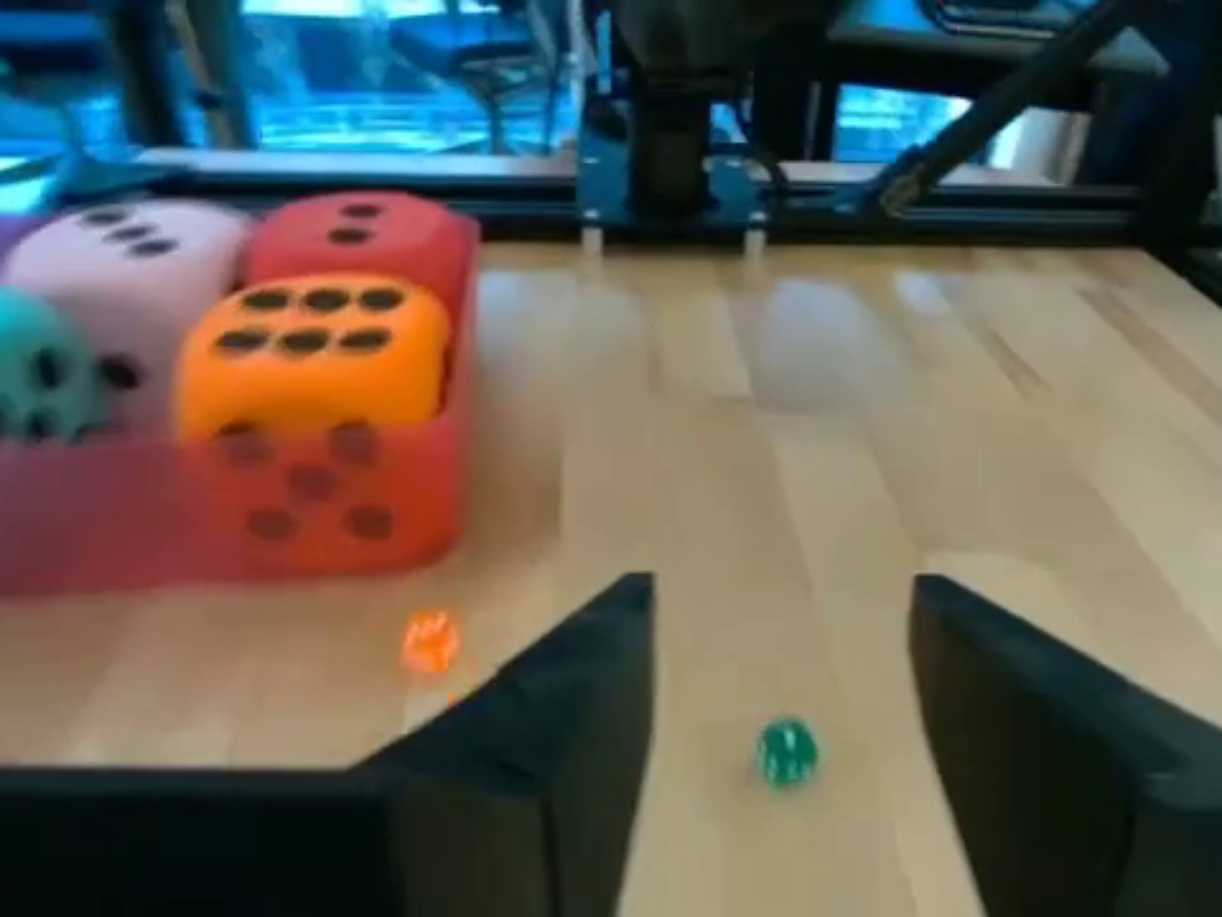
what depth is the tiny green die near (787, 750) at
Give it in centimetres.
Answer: The tiny green die near (787, 750) sits about 24.4 cm away.
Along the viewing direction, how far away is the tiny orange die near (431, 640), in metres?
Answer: Around 0.273 m.
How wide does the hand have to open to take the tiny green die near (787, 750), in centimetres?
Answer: The tiny green die near (787, 750): about 1.9 cm.
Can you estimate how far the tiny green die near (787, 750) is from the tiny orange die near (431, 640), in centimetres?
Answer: Around 12.2 cm, point to point.
